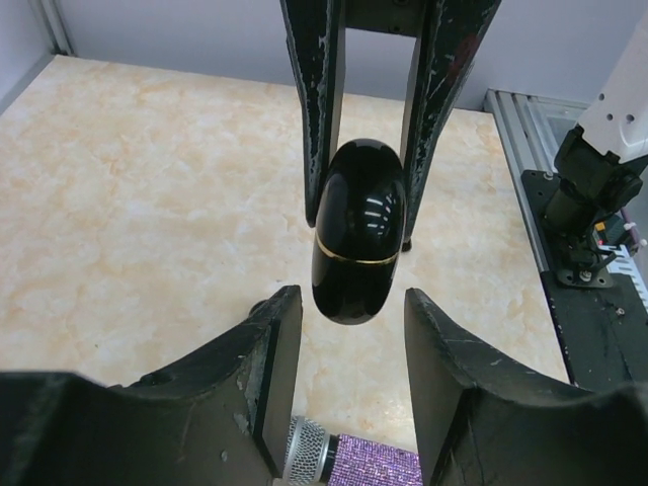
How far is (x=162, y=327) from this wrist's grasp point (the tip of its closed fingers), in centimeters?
33.0

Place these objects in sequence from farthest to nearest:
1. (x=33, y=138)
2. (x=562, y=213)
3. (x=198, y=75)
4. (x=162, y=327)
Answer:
(x=198, y=75) > (x=33, y=138) > (x=562, y=213) > (x=162, y=327)

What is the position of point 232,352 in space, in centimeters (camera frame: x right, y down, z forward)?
(-1.8, 2.2, 9.0)

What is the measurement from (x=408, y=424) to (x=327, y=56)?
354mm

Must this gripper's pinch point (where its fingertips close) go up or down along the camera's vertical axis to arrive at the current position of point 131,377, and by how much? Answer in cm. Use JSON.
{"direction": "down", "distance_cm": 10.0}

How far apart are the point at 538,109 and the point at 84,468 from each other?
0.832m

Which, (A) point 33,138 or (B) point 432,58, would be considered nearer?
(B) point 432,58

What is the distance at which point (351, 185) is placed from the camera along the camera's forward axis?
0.109m

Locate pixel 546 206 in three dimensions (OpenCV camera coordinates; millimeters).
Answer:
(292, -49, 556)

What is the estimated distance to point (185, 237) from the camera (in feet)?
1.637

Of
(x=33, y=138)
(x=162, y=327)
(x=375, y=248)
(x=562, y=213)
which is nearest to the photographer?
(x=375, y=248)

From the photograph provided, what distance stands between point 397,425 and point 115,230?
1.190ft

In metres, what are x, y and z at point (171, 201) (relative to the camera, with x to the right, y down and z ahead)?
(-0.181, -0.049, 0.531)

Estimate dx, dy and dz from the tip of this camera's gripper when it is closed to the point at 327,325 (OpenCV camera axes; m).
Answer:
(-0.005, 0.064, 0.295)

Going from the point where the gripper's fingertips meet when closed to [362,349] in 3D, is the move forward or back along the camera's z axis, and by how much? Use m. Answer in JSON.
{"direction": "forward", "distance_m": 0.282}

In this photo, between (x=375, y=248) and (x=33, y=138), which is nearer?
(x=375, y=248)

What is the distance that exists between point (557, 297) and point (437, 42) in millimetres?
457

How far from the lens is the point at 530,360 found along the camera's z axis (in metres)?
0.436

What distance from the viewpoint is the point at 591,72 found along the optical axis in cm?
71.2

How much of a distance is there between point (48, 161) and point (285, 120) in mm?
309

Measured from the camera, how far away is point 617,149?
1.356ft

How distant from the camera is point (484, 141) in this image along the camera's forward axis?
0.664 meters

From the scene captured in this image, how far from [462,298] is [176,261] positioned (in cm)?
31.4

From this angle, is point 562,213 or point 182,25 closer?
point 562,213

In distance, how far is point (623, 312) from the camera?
471mm

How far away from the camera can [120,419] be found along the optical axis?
42 millimetres

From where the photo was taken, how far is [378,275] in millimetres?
110
